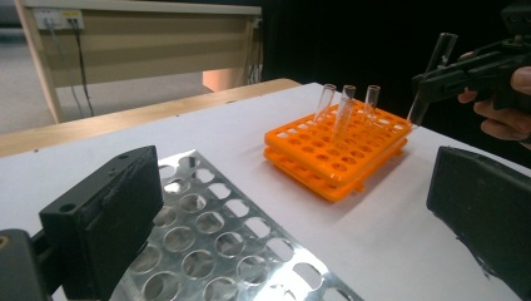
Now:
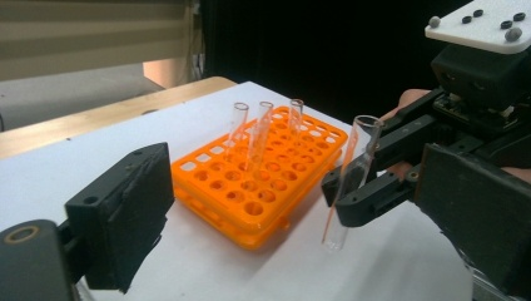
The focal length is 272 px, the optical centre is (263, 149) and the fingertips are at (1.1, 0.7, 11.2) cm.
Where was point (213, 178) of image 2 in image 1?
[303, 144]
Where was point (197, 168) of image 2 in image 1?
[289, 137]
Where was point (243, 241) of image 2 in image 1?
[328, 193]
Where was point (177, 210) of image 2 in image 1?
[268, 170]
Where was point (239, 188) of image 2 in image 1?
[325, 153]
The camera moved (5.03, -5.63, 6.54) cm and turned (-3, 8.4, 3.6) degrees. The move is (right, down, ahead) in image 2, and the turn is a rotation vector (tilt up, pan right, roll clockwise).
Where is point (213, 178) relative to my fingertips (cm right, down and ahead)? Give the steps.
Same point in image 1: (303, 144)
Lens distortion: small
With the camera's turn undone = (303, 144) rotated by (3, -8.4, -3.6) degrees = (262, 129)
Parallax in x = 262 - 213 = 49 px
Pixels from centre = 262 - 263 = -1 px
Depth = (focal length * move right - pixels from centre * move ahead) / parallax = (272 * 5.03 - (-1) * 6.54) / 49 = (1368.16 - (-6.54)) / 49 = 1374.7 / 49 = 28.1 cm
Right of the camera = (x - centre x) * depth / focal length = (213 - 263) * 28.1 / 272 = -5.2 cm
Down from the camera = (y - centre y) * depth / focal length = (178 - 149) * 28.1 / 272 = 3.0 cm
From the fingertips = (right, down, depth) - fingertips = (-5.2, 3.0, 28.1) - (1.1, 0.7, 11.2) = (-6.3, 2.3, 16.9) cm
Between the fingers? no
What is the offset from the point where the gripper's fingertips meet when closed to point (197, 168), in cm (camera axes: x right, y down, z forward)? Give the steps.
Same point in image 1: (289, 137)
Lens distortion: small
With the camera's turn undone = (289, 137) rotated by (3, -8.4, -3.6) degrees = (248, 122)
Parallax in x = 248 - 197 = 51 px
Pixels from centre = 248 - 263 = -15 px
Depth = (focal length * move right - pixels from centre * move ahead) / parallax = (272 * 5.03 - (-15) * 6.54) / 51 = (1368.16 - (-98.1)) / 51 = 1466.26 / 51 = 28.8 cm
Right of the camera = (x - centre x) * depth / focal length = (197 - 263) * 28.8 / 272 = -7.0 cm
Down from the camera = (y - centre y) * depth / focal length = (168 - 149) * 28.8 / 272 = 2.0 cm
From the fingertips = (right, down, depth) - fingertips = (-7.0, 2.0, 28.8) - (1.1, 0.7, 11.2) = (-8.1, 1.3, 17.6) cm
Between the fingers? no
